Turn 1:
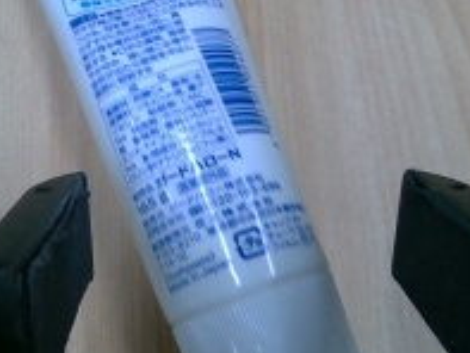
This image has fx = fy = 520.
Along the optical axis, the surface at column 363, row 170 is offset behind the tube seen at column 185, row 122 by 3.6 cm.
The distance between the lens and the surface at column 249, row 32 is 15.9 cm.
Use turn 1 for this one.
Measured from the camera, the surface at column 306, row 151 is 15.3 cm away.
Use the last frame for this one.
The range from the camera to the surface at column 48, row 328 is 7.1 cm.
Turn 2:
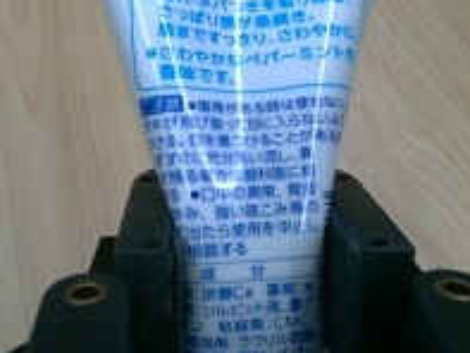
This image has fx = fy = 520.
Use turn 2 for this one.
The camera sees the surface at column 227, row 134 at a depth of 7.9 cm.
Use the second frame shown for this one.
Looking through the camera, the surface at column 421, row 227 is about 20.7 cm away.
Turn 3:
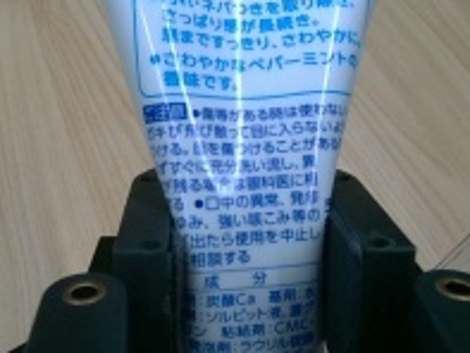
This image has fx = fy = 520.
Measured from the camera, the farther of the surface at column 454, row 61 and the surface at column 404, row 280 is the surface at column 454, row 61.
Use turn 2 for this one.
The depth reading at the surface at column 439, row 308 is 6.7 cm.
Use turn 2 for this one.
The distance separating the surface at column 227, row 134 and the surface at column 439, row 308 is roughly 3.7 cm.
